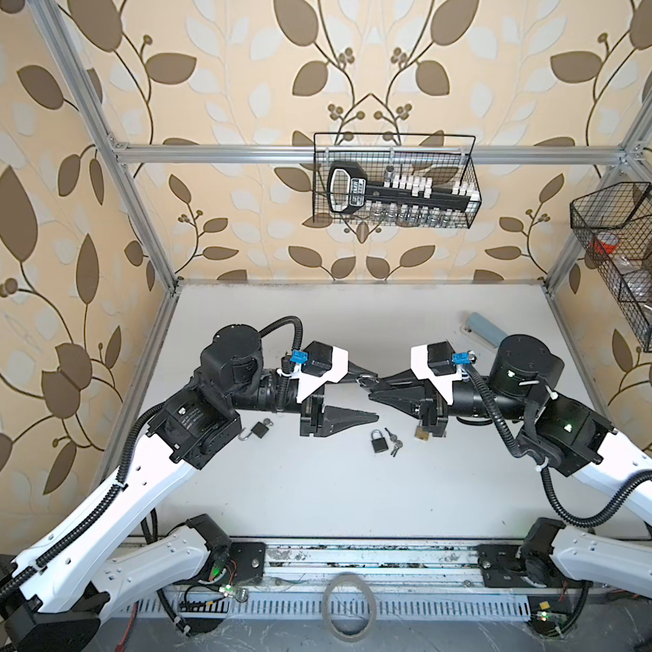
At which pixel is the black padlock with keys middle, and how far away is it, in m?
(379, 445), 0.898 m
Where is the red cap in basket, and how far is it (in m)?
(606, 243), 0.896 m
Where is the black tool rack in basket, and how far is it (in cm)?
(349, 191), 86.4 cm
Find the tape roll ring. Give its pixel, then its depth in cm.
(358, 580), 75.1 cm
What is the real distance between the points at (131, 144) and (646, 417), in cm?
133.4
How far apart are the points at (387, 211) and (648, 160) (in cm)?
59.2
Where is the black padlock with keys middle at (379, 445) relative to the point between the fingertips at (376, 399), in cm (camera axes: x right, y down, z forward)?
4.2, 17.1, 35.7
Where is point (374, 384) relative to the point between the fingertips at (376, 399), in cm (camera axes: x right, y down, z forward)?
-0.4, -2.2, -0.8
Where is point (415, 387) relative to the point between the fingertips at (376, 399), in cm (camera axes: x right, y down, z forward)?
4.8, -1.9, -2.0
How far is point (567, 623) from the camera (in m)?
0.692
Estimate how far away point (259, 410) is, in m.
0.519
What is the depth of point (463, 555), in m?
0.769
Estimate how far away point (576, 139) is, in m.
0.924
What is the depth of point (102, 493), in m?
0.426
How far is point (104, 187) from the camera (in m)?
0.946
